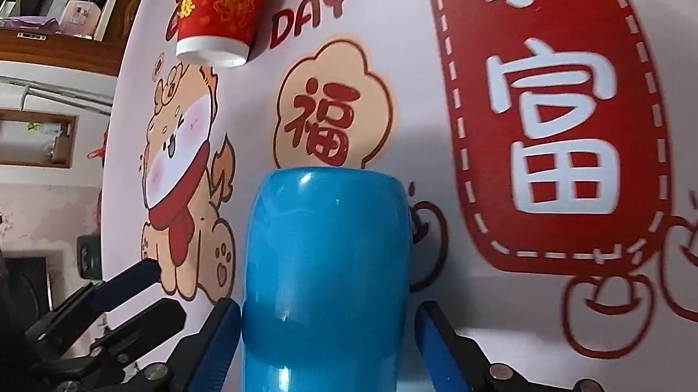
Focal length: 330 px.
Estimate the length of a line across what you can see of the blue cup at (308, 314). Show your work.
Physical span ≈ 5.7 cm
Edges: (242, 310), (403, 320)
Span in pixels = √((403 - 242)² + (320 - 310)²) = 161 px
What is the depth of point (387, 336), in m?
0.104
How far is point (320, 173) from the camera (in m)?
0.103
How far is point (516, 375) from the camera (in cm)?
7.2
